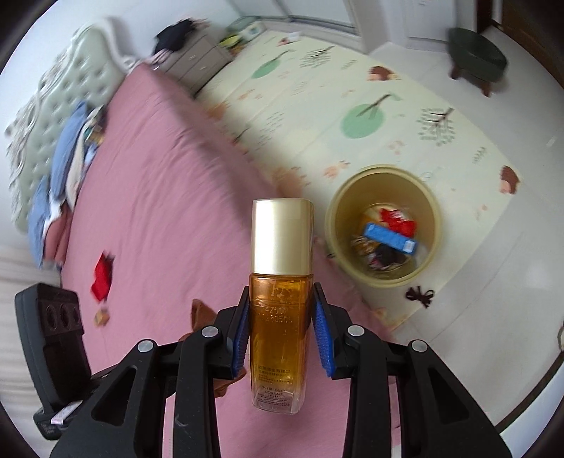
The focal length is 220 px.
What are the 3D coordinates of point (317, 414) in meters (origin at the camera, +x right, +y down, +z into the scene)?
(0.048, 0.236, 0.213)

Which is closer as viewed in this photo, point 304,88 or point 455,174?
point 455,174

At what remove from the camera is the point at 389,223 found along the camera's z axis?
66.0 centimetres

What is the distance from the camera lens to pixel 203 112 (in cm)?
84.6

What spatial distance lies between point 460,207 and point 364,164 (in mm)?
403

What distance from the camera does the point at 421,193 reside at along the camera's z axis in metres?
0.434

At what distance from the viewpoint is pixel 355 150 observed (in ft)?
2.500

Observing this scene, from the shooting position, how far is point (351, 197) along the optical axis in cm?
56.8

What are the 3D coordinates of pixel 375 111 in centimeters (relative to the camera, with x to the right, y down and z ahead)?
(39.8, -52.9, 73.9)

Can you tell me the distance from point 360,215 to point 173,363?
723 mm

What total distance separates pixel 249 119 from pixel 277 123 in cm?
18.4

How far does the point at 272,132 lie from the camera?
934 mm

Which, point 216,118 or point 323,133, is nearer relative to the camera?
point 323,133

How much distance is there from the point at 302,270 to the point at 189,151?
0.436 meters

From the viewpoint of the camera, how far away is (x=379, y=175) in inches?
19.22

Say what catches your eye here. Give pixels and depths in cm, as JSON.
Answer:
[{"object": "amber bottle", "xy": [279, 317], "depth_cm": 9.1}, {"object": "play mat", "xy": [388, 106], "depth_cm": 71.5}, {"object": "yellow bin", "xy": [382, 226], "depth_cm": 67.4}]

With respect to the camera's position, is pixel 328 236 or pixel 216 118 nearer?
pixel 328 236

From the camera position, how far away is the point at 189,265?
34.7 centimetres
